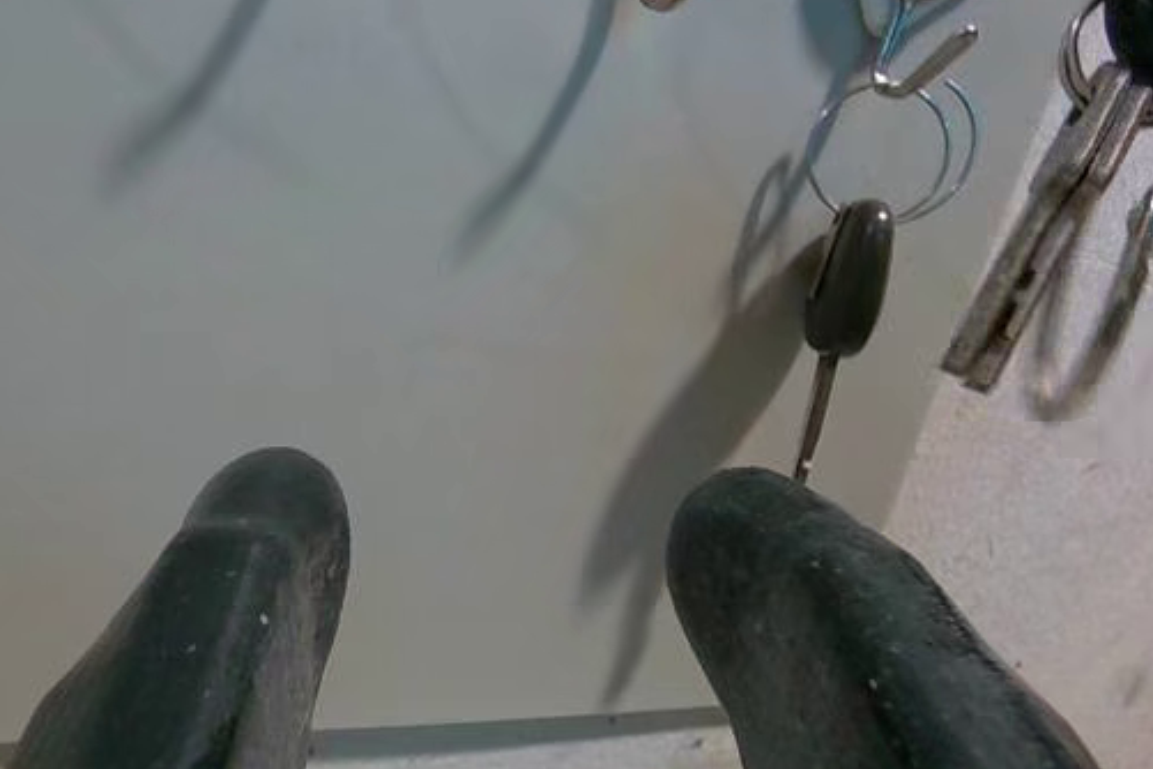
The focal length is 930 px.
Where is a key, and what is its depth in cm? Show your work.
Position in the image: (845, 300)
Edges: (807, 331), (861, 349)
Size in the image = sqrt((861 - 807)^2 + (349 - 331)^2) = 57 px
Physical size: about 1.2 cm
Distance = focal length * physical size / size in the image = 930 * 1.2 / 57 = 19.6 cm
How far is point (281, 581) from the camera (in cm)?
7.6
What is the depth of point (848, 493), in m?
0.260
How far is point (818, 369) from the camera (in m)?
0.230
